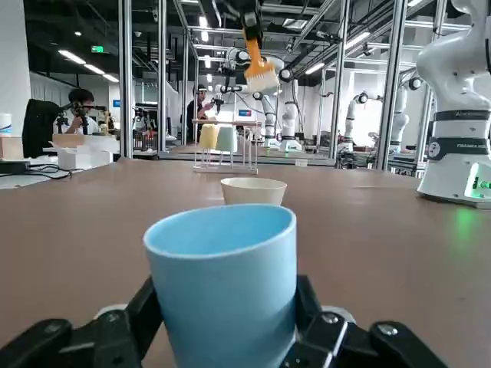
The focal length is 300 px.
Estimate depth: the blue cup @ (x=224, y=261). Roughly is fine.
Roughly 4 inches from the viewpoint.
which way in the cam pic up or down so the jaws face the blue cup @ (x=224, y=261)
Up, in the image.
